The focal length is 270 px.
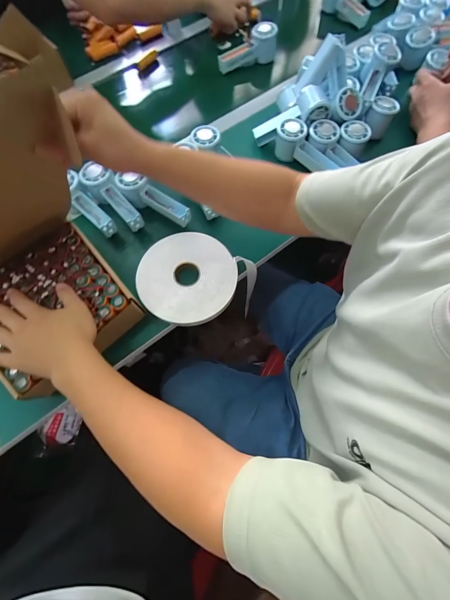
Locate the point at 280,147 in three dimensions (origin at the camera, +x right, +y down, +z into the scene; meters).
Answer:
(0.110, -0.302, 0.541)

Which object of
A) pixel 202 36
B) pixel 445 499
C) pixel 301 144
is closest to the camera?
pixel 445 499

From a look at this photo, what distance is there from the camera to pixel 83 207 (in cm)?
51.0

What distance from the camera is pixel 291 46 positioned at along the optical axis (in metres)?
1.262

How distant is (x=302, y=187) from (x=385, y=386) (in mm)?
254

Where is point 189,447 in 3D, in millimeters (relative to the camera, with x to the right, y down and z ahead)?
(-33, 139, 257)

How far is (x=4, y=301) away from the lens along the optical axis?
390mm

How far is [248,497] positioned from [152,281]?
334mm

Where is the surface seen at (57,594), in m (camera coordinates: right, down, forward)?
(-0.219, 0.386, 0.358)

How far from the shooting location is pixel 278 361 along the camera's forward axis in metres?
0.773

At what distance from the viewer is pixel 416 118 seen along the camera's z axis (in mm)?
560

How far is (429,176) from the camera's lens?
231 millimetres

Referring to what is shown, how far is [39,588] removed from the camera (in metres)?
0.363

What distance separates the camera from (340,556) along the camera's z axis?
16.5cm

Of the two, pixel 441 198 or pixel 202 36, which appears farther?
pixel 202 36

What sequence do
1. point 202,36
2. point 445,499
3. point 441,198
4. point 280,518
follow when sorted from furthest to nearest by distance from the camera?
1. point 202,36
2. point 441,198
3. point 280,518
4. point 445,499

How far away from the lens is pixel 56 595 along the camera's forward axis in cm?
35.8

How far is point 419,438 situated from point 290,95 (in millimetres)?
652

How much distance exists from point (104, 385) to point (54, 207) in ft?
0.940

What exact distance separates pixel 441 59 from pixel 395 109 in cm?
18.0

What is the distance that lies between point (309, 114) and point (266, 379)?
1.788ft

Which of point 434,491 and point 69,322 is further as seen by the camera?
point 69,322

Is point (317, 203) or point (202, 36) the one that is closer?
point (317, 203)
